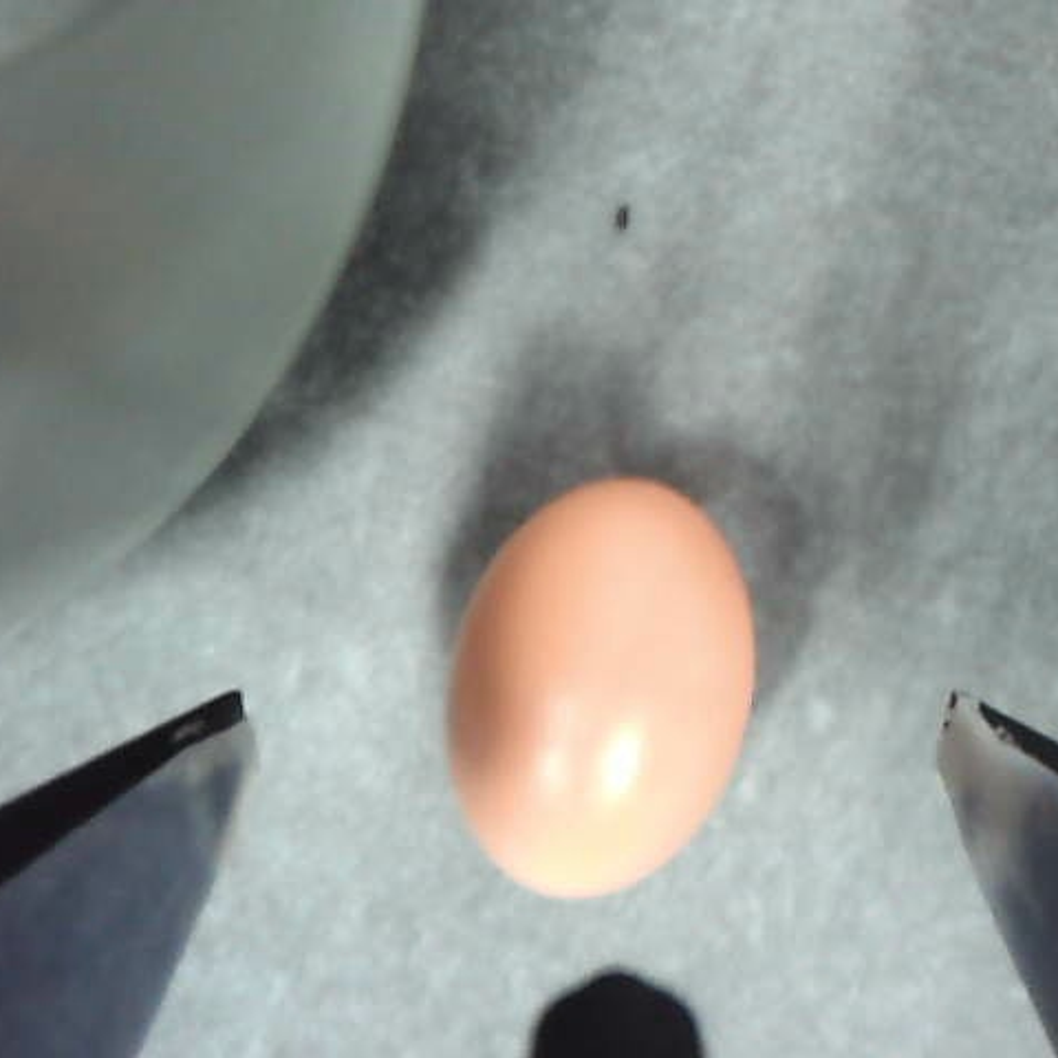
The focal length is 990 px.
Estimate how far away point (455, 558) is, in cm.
16.9
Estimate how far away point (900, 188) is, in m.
0.15
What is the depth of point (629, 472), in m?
0.16
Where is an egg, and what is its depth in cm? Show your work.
Pixel: (607, 640)
Edges: (580, 896), (622, 479)
Size in the image = √((622 - 580)² + (896 - 479)²) = 419 px
Real size ≈ 5.8 cm
Depth = focal length · real size / size in the image = 990 · 5.8 / 419 = 13.7 cm
